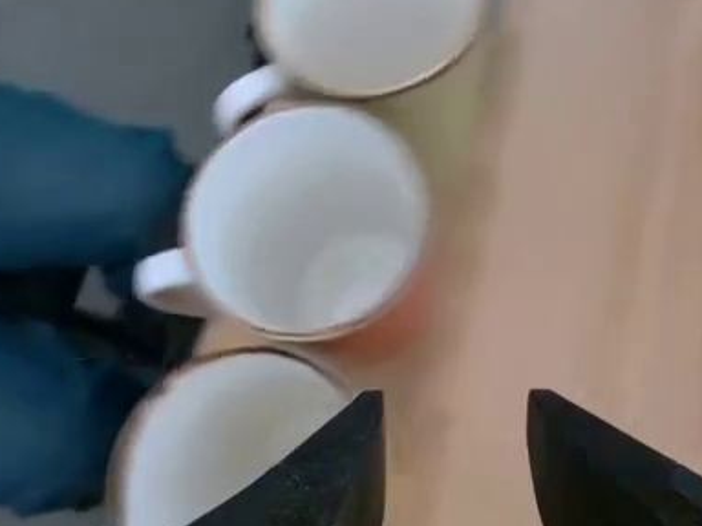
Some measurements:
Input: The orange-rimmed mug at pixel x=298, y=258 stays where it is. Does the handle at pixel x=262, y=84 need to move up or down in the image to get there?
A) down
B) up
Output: A
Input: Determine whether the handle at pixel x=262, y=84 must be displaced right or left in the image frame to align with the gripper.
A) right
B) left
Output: A
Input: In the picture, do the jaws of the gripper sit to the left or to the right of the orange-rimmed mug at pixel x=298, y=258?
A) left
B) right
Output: B
